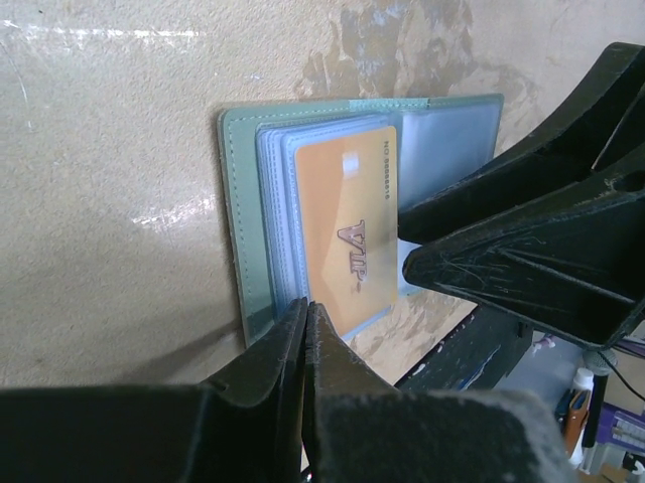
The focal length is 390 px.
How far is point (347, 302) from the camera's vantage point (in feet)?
0.56

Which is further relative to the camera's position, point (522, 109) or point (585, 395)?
point (585, 395)

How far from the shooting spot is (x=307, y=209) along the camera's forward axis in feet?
0.47

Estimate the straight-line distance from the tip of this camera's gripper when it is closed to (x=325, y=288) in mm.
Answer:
14

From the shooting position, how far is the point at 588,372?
0.70 metres

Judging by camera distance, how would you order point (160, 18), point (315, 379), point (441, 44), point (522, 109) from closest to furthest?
point (315, 379) → point (160, 18) → point (441, 44) → point (522, 109)

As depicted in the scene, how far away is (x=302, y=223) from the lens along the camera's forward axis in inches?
5.63

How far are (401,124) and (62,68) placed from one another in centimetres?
12.1

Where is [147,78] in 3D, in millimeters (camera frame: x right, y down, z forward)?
(-49, -45, 105)

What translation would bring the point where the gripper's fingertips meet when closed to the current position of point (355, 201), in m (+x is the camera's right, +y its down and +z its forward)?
(0.019, -0.042, 0.010)

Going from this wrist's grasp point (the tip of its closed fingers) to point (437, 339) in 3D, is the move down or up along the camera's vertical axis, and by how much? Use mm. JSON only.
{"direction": "down", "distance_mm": 44}

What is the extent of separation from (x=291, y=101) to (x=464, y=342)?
9.62 inches

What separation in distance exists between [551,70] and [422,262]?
24.5 centimetres

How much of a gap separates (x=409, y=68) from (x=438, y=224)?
0.07 metres

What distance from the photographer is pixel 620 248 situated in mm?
137

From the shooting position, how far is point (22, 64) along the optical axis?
8.7cm

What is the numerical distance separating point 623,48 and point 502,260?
10.2 centimetres

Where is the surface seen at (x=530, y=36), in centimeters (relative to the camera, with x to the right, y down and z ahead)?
(13.4, -13.9, 25.8)

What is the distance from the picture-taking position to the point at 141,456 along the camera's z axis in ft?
0.10

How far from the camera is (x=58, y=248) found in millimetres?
101

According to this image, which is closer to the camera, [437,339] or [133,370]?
[133,370]

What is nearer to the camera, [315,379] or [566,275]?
[315,379]

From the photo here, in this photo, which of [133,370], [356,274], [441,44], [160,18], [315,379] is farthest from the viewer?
[441,44]

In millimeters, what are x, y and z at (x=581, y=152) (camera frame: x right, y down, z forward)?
(107, -39, 165)

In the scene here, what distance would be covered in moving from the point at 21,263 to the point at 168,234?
37 millimetres

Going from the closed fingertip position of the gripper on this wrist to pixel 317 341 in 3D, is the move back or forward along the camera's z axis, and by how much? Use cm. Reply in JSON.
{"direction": "back", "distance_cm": 4.7}

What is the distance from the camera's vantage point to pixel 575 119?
0.16 metres
